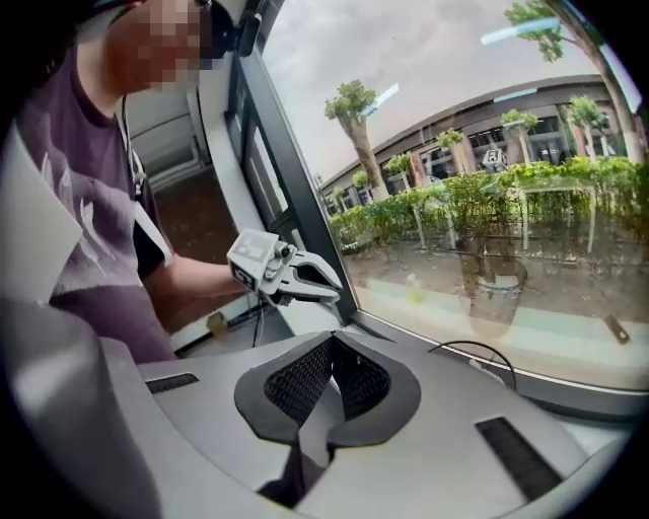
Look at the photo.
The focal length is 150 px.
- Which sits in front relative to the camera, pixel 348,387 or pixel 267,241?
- Pixel 348,387.
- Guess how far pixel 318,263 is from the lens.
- 28.0 centimeters.
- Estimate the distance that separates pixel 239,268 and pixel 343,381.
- 22.7 centimeters.
